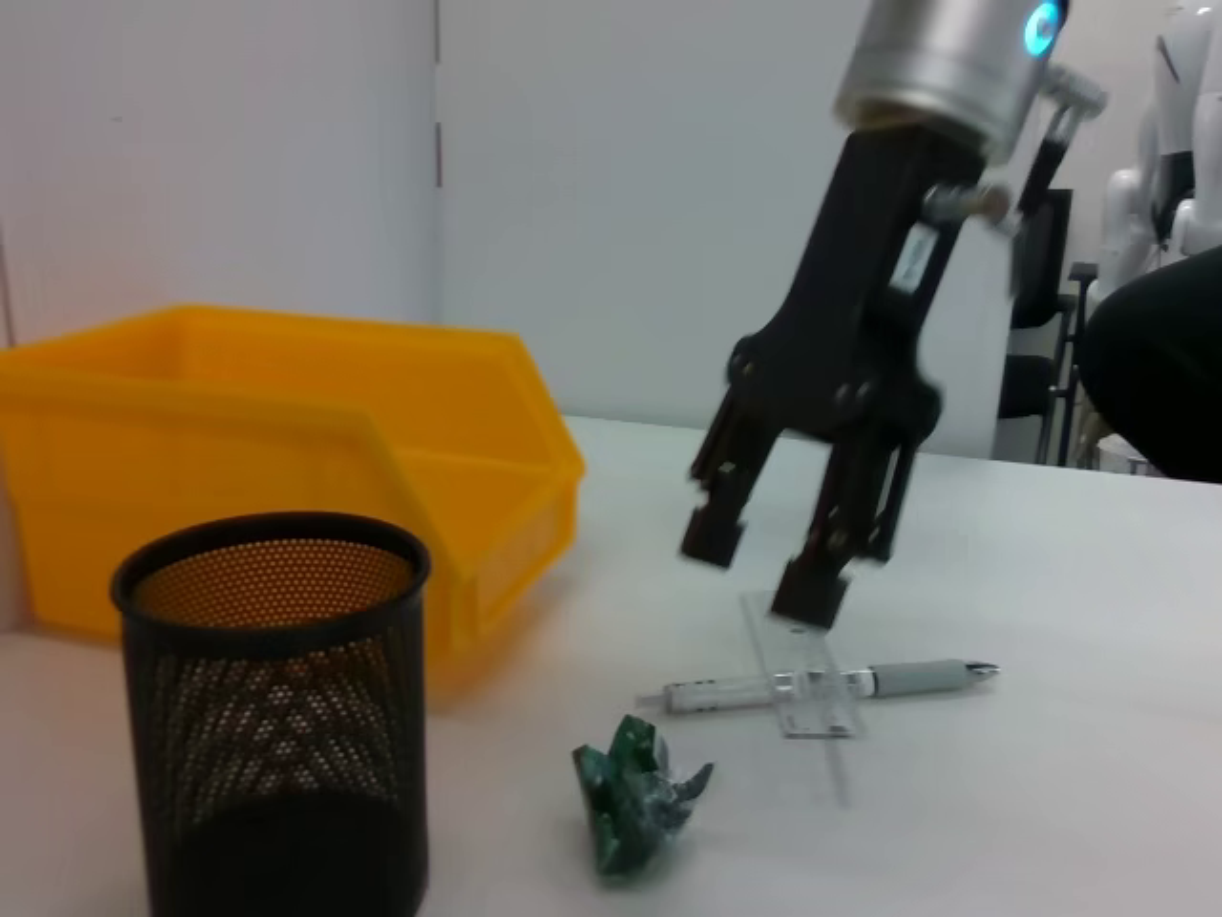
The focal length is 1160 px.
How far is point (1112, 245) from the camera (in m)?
2.156
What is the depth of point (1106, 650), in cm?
50.9
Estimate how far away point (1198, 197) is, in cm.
169.0
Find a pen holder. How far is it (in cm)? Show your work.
Location: (277, 707)
Edges: (130, 714), (424, 714)
Apparent span = 424 − 130 = 294 px
Physical span ≈ 7.5 cm
Depth = focal length × physical span ÷ apparent span = 1160 × 7.5 ÷ 294 = 29.6 cm
